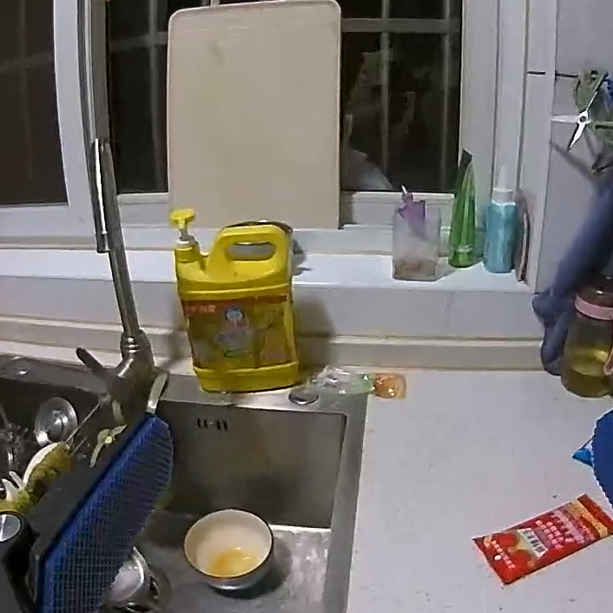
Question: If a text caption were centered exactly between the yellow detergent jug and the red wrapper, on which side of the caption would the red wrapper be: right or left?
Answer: right

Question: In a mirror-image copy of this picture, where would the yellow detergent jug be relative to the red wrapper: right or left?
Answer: right

